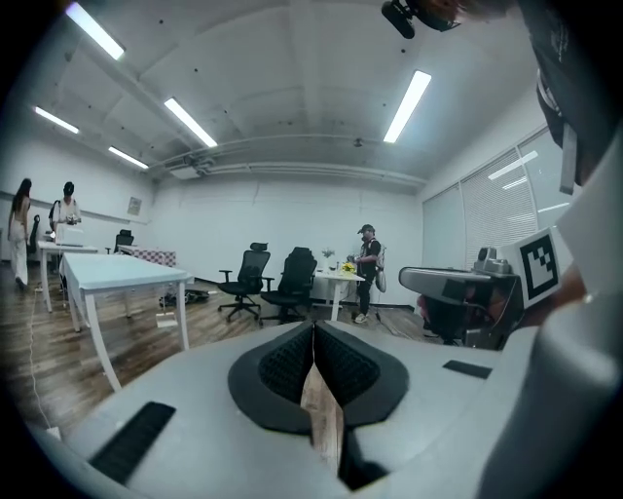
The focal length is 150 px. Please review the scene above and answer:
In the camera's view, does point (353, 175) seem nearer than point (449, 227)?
No

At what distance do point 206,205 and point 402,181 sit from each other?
481.7 centimetres

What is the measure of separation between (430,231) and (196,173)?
5.870m

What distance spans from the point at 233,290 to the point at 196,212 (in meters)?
3.132

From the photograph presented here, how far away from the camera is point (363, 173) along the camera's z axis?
2.660 metres

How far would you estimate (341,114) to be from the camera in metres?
2.236

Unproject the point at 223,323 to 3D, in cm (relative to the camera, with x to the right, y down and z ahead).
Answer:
(-115.3, 95.9, 162.4)

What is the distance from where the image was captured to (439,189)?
2191mm

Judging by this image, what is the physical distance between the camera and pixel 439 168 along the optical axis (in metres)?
2.158

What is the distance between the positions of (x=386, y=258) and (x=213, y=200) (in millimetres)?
4546

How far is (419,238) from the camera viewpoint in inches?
116.01

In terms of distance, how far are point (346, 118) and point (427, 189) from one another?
2.256 metres

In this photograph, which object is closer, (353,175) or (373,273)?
(373,273)

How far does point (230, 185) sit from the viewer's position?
11.174ft

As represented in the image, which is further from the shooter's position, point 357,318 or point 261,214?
point 261,214

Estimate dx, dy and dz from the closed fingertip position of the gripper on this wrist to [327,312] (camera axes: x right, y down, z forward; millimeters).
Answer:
(264, 1068, 2378)

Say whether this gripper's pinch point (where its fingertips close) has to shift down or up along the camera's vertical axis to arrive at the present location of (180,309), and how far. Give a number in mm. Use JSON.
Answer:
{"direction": "down", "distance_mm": 440}

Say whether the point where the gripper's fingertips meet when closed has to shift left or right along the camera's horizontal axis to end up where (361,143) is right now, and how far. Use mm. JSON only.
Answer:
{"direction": "right", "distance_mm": 800}

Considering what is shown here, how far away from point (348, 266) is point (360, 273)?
664 millimetres

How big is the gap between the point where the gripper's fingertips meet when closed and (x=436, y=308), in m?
0.161

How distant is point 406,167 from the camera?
281.4 centimetres

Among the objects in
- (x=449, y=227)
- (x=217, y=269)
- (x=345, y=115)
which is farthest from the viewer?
(x=217, y=269)

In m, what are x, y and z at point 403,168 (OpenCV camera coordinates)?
(2.114, -1.887, 2.839)

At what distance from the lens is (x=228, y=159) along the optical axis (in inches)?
122.97

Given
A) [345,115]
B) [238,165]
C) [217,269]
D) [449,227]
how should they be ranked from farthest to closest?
[217,269]
[238,165]
[345,115]
[449,227]

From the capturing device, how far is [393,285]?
9.656 ft

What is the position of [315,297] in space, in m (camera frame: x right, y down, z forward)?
(0.077, 1.035, 3.050)
